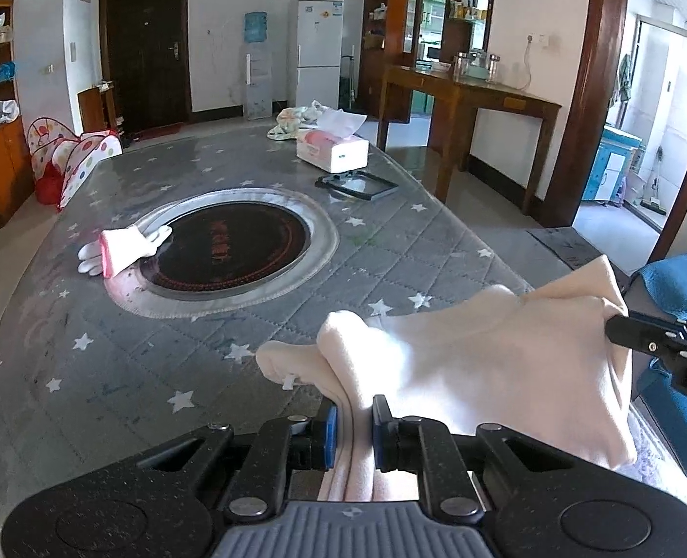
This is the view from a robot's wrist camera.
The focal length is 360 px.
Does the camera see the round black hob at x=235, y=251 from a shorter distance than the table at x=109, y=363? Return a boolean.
false
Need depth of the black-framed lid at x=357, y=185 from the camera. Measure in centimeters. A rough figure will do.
Its depth is about 60 cm.
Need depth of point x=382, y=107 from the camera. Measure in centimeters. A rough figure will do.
Roughly 219 cm from the viewpoint.
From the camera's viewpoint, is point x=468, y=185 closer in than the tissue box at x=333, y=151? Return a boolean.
false
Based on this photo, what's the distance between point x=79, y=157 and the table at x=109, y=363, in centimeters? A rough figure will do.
I'd say 284 cm.
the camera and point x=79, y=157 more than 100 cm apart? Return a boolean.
true
